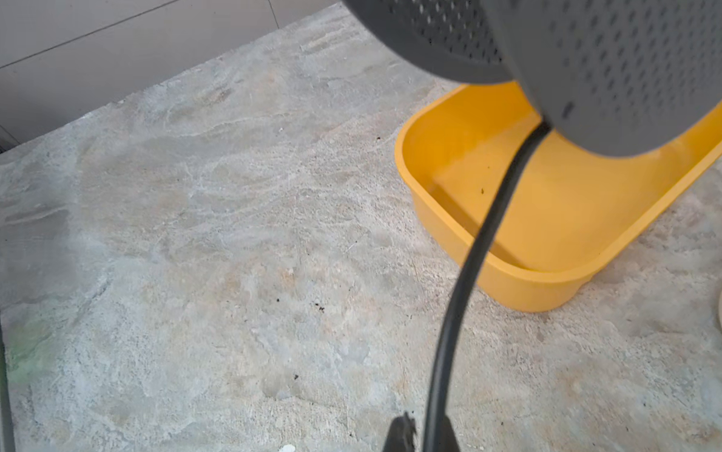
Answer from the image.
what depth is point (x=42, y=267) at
Estimated at 373 mm.

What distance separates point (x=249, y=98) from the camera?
It's 456 mm away.

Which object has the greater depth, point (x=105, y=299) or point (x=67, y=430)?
Looks like point (x=105, y=299).

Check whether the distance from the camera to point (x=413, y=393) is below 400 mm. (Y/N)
Y

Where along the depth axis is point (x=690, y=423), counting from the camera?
Its depth is about 211 mm.

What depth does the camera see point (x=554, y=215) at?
That's 298 mm.

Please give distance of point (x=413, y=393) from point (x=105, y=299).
Straight line: 243 mm.

